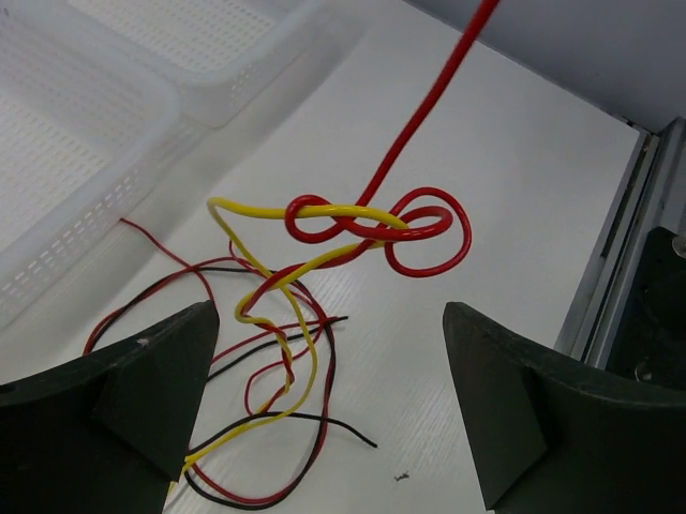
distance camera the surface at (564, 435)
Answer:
~2.7 inches
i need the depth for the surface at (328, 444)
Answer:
~13.1 inches
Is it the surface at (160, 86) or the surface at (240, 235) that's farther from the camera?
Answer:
The surface at (240, 235)
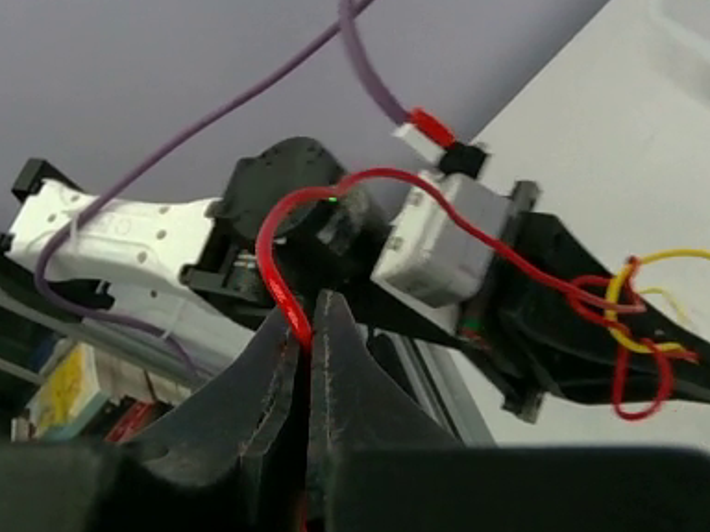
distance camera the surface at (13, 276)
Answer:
~21.7 inches
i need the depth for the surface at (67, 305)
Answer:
~22.8 inches
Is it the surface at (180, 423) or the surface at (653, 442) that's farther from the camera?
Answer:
The surface at (653, 442)
